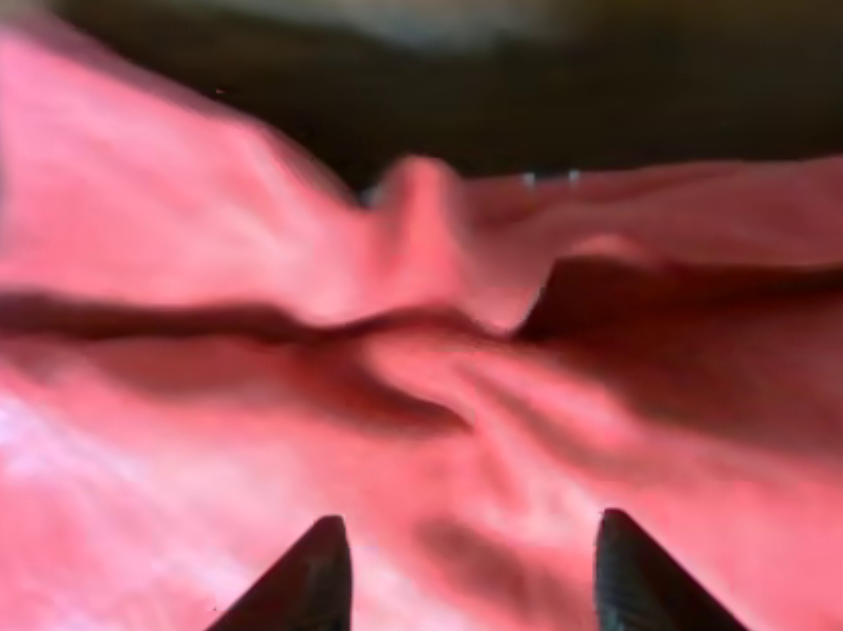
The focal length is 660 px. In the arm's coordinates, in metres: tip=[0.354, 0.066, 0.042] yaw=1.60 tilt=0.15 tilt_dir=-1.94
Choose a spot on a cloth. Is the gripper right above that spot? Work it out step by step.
Cloth: pixel (207, 356)
Spot straight below the gripper: (499, 417)
Gap right in the image ~ -0.064 m
Gap up in the image ~ 0.009 m
Image right, in the arm's axes = (cos(yaw), sin(yaw)) = (cos(1.60), sin(1.60)) = (-0.029, 1.000)
Image up, in the arm's axes = (-sin(yaw), cos(yaw)) = (-1.000, -0.029)
Move = gap right * image right + gap up * image up = -0.064 * (-0.029, 1.000) + 0.009 * (-1.000, -0.029) = (-0.007, -0.064) m
New position = tip + move = (0.354, 0.066) + (-0.007, -0.064) = (0.347, 0.002) m
Distance to move = sqrt((-0.007)**2 + (-0.064)**2) = 0.064 m
Lined up (within 0.02 m)? 0.064 >= 0.02, so no
